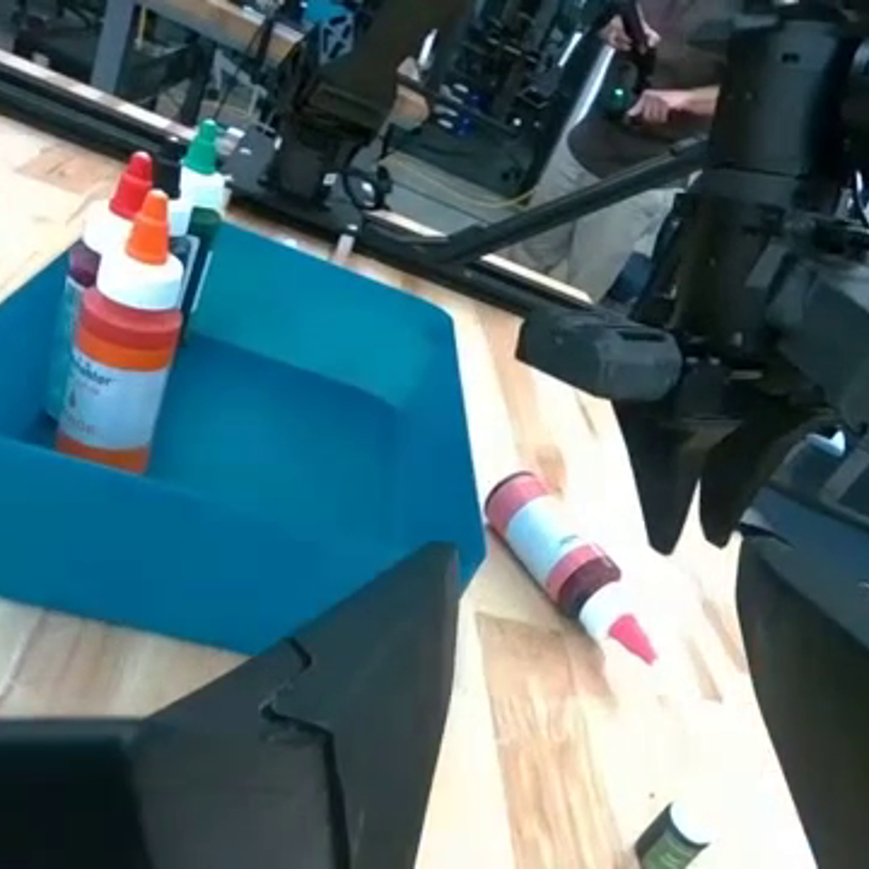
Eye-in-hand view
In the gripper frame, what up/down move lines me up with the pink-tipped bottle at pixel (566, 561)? down by 5 in
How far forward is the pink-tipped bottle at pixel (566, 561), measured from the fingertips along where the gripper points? 10 in
